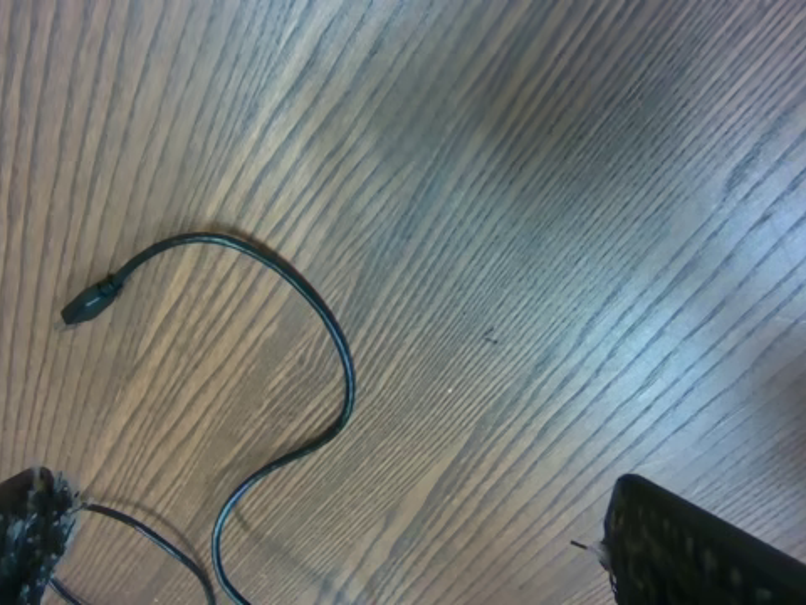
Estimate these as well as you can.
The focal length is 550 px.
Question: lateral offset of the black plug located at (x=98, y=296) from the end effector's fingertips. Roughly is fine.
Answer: Left 0.13 m

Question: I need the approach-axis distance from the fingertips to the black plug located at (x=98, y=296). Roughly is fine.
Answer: 0.18 m

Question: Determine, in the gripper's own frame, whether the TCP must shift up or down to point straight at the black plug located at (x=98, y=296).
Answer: Down

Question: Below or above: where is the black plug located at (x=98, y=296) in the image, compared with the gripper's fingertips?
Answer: Above

